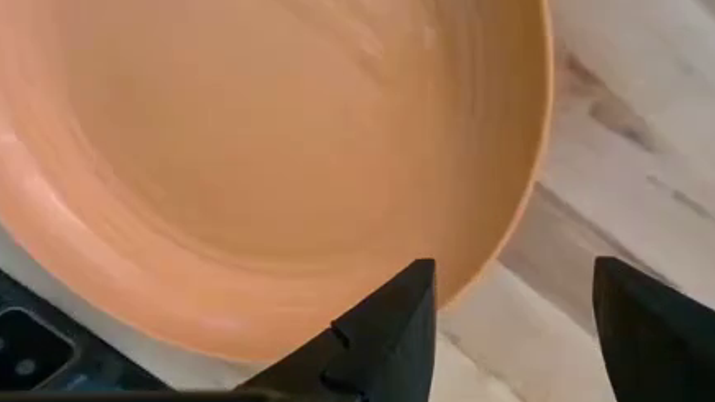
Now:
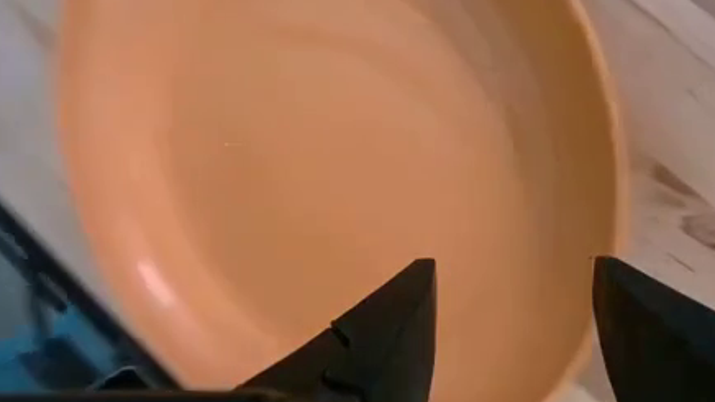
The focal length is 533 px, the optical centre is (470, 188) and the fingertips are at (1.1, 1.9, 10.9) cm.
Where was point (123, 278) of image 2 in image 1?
[6, 196]
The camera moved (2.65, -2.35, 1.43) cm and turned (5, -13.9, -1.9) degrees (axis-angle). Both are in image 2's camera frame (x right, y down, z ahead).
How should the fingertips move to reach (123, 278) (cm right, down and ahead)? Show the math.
Match in image 1: (6, 196)
Lens distortion: small
Corrected for the turn = (6, 196) rotated by (-5, 13.9, 1.9) degrees = (195, 227)
Shift in x = 195 - 123 = 72 px
Pixels from centre = 195 - 470 = -275 px
Depth = (focal length × move right - pixels from centre × move ahead) / shift = (533 × 2.65 - (-275) × 1.43) / 72 = (1412.45 - (-393.25)) / 72 = 1805.7 / 72 = 25.1 cm
Right of the camera ≈ -16.6 cm
Down from the camera ≈ 4.3 cm
Offset = (right, down, depth) - fingertips = (-16.6, 4.3, 25.1) - (1.1, 1.9, 10.9) = (-17.7, 2.4, 14.2) cm
If I closed now, would that point be between the fingertips? no
